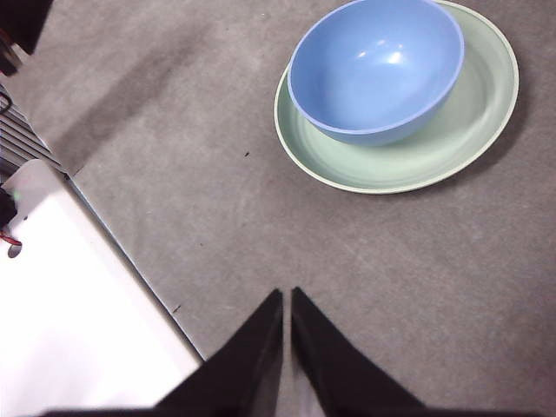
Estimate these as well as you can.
* **the surface at (x=253, y=102) distance to camera:** 41 centimetres
* **the surface at (x=379, y=135) distance from lens:** 29 centimetres
* **closest to lens, the surface at (x=146, y=250) or the surface at (x=526, y=352):** the surface at (x=526, y=352)
* **the surface at (x=379, y=135)–the surface at (x=146, y=250) distance:** 24 centimetres
* **depth at the surface at (x=501, y=172):** 30 centimetres
* **the surface at (x=286, y=338) depth value:** 30 centimetres
* **the surface at (x=317, y=127) observed depth:** 31 centimetres
* **the surface at (x=286, y=338)–the surface at (x=501, y=172) distance:** 21 centimetres
